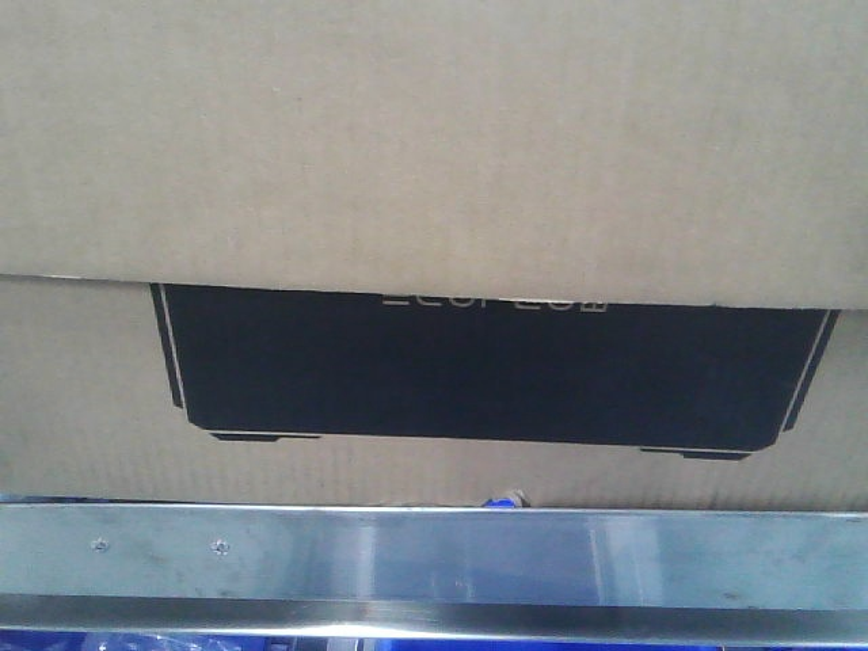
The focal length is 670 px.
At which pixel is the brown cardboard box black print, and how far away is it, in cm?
(212, 290), 24.6 cm
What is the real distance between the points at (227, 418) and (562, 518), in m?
0.152
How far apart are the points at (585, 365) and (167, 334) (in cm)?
16.1
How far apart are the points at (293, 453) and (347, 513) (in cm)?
4.0
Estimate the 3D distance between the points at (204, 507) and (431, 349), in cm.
13.5
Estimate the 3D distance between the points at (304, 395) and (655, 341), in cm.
14.0
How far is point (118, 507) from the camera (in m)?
0.306
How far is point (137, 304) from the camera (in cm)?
24.9
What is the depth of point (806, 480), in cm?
29.1
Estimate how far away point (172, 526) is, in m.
0.312
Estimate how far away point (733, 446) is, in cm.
28.0
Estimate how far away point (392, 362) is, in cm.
26.2
